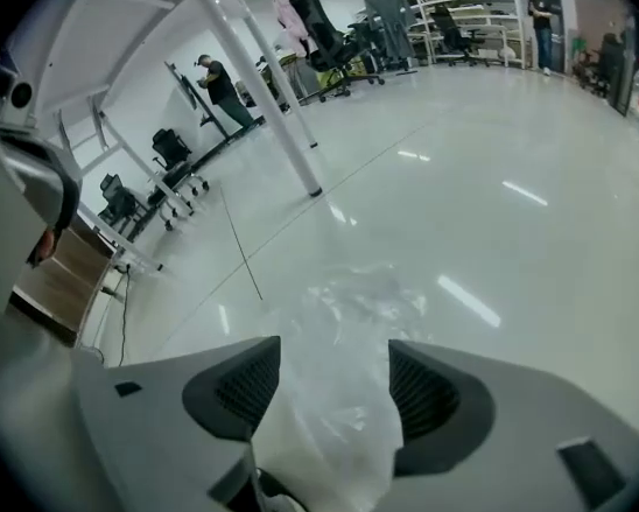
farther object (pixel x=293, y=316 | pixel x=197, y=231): pixel x=197, y=231
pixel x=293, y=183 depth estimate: 47 cm
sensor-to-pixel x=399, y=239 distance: 24 cm
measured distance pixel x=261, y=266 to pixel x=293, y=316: 13 cm
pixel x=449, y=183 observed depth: 25 cm
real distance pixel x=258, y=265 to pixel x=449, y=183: 39 cm
